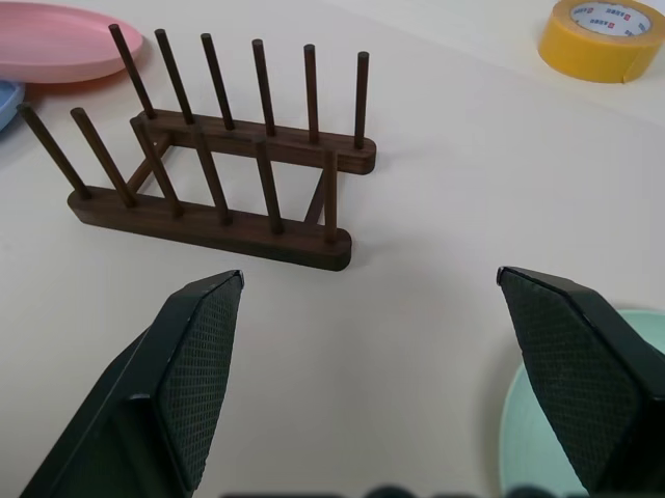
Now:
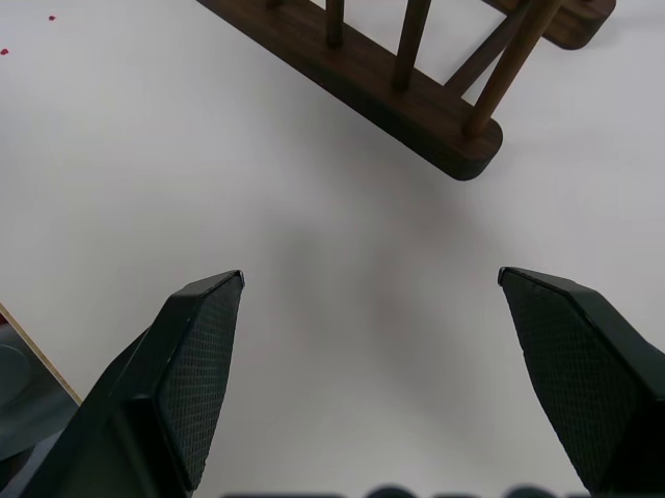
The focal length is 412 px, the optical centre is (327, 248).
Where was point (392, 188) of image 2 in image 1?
hidden
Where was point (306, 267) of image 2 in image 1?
out of view
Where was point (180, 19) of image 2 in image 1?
[44, 297]
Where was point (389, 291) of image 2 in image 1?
out of view
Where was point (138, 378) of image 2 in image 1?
on the gripper
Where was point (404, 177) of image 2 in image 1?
hidden
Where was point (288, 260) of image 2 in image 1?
out of view
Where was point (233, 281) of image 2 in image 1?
on the gripper
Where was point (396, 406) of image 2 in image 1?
out of view
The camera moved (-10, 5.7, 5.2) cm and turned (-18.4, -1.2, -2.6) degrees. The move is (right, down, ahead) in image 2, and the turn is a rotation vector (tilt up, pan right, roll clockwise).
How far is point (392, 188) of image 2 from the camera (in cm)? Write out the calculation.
In image 1: hidden, so can't triangulate
Depth by eye ≈ 18.3 cm
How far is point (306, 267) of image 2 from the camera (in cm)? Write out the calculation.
In image 1: out of view, so can't triangulate
Depth by eye ≈ 17.1 cm
